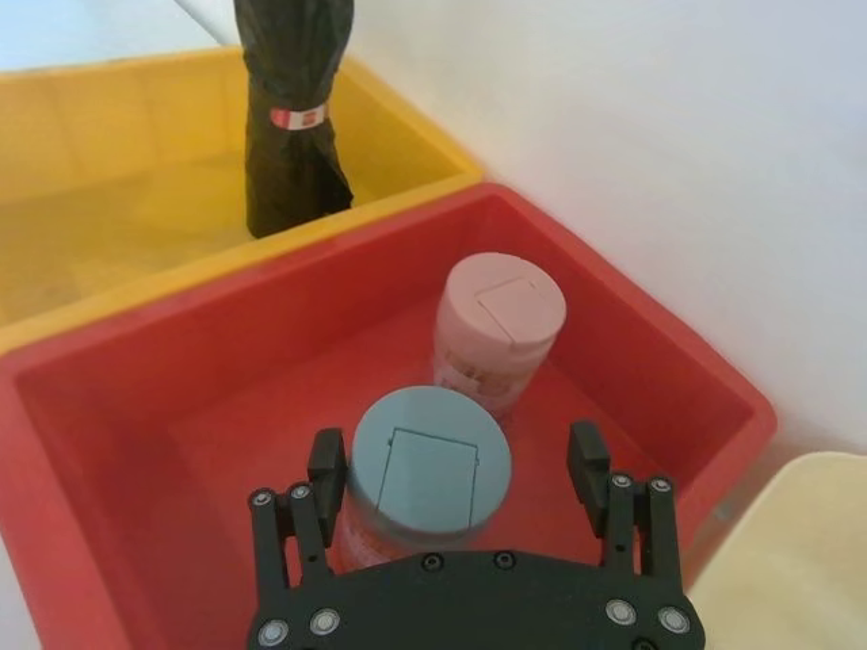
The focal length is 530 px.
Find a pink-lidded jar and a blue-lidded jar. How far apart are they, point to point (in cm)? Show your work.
Pink-lidded jar: at (500, 327), depth: about 19.9 cm
Blue-lidded jar: at (431, 467), depth: about 14.6 cm
Difference across the image: about 4.6 cm
Depth difference = 19.9 - 14.6 = 5.3 cm
Straight-line distance = sqrt(difference across the image^2 + depth difference^2) = sqrt(4.6^2 + 5.3^2) = 7.0 cm
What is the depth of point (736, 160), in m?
0.205
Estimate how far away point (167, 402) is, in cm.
21.8
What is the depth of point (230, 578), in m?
0.200
